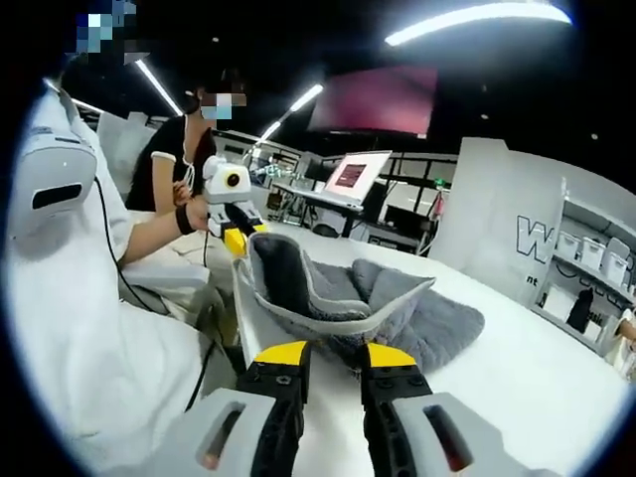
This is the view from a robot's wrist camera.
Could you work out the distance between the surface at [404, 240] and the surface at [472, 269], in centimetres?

Close to 100.0 cm.

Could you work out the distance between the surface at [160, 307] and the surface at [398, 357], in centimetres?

Close to 57.7 cm.

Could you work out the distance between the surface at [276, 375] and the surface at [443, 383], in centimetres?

Close to 17.7 cm.

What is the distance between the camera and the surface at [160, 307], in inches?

I'd say 15.9 in.

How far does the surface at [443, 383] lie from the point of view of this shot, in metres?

Its depth is about 0.151 m.

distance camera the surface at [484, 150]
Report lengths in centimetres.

It's roughly 211.9 cm from the lens.

